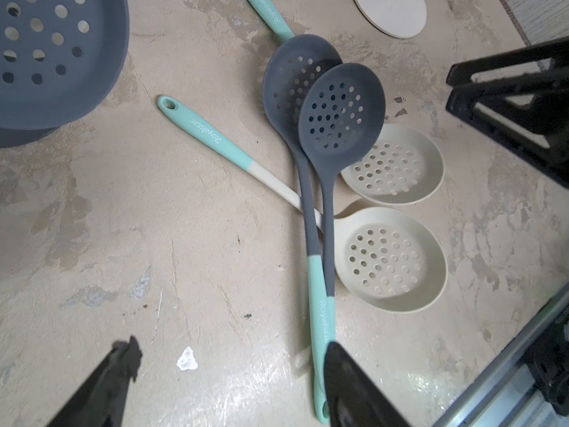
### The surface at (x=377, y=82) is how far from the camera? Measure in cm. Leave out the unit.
32.6

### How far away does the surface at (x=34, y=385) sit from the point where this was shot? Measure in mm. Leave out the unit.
202

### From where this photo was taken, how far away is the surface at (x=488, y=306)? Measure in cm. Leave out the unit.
42.9

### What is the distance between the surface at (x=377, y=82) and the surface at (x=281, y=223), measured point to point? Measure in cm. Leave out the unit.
17.1

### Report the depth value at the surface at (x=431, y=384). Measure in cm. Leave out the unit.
36.7

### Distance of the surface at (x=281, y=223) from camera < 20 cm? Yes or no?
no

